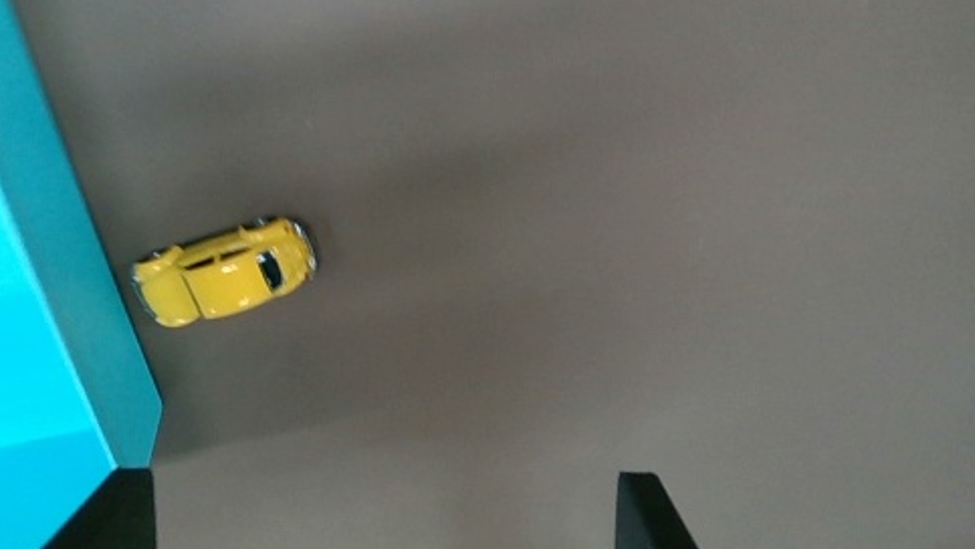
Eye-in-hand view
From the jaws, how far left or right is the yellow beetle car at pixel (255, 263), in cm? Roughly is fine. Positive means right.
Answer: -10
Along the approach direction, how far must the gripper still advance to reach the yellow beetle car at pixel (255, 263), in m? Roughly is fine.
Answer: 0.30
